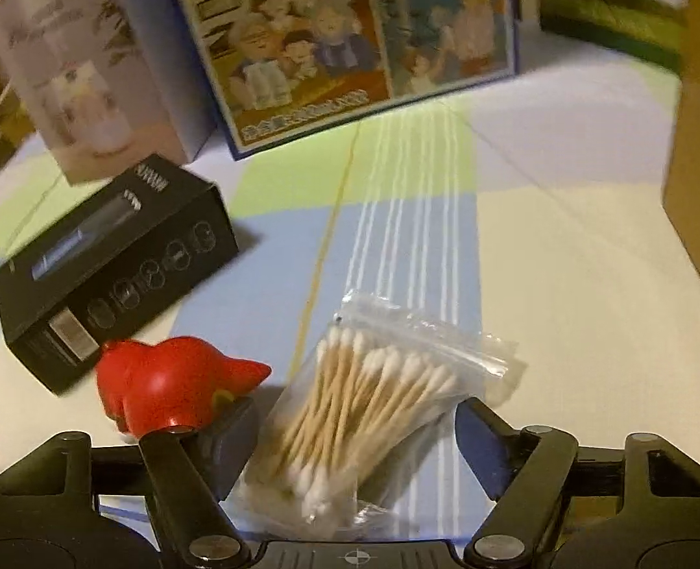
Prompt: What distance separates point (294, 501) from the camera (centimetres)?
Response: The camera is 13.0 centimetres from point (294, 501).

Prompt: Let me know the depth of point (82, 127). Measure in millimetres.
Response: Roughly 323 millimetres from the viewpoint.

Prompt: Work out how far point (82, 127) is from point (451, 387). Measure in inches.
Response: It's about 13.1 inches.

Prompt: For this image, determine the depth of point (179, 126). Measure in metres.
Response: Around 0.323 metres.

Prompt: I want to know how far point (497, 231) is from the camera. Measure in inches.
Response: Roughly 9.0 inches.

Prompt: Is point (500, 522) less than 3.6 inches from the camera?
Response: yes

